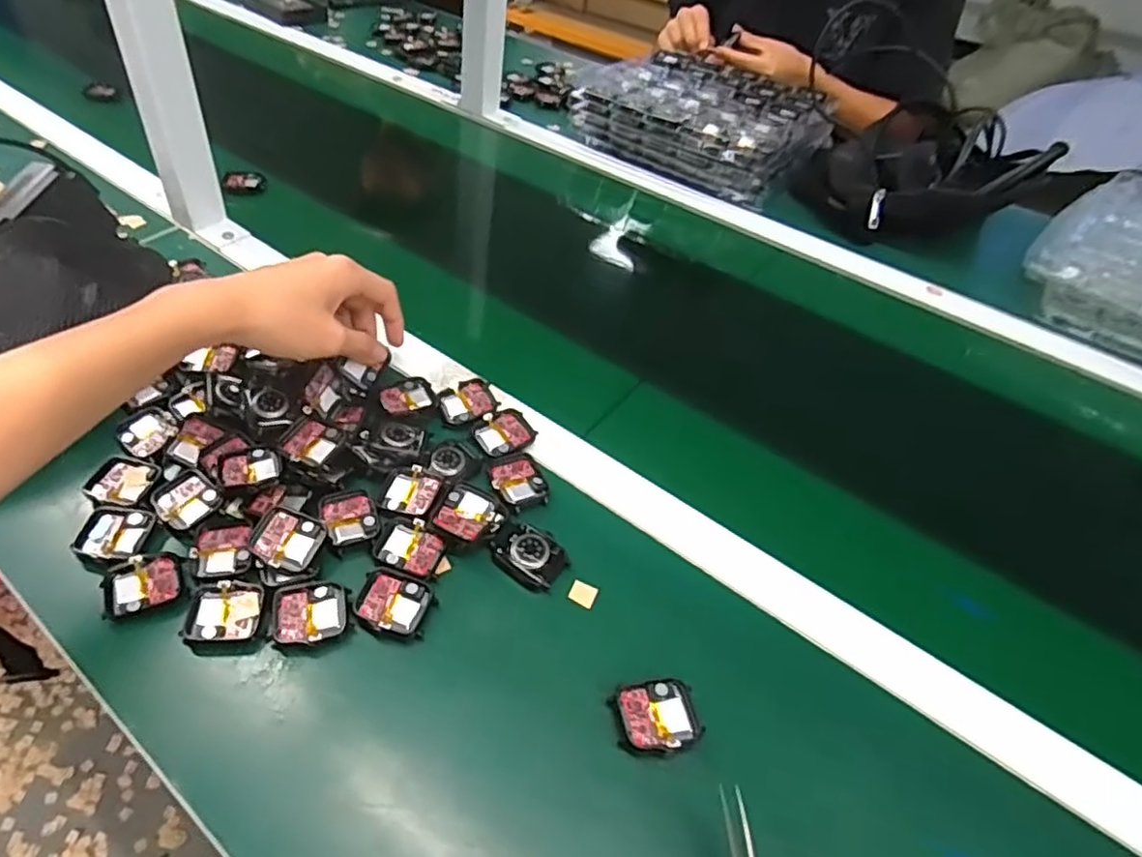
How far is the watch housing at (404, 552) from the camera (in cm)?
43.6
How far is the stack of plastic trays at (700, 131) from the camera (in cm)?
89.6
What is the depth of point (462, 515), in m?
0.44
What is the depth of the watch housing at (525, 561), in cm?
43.9
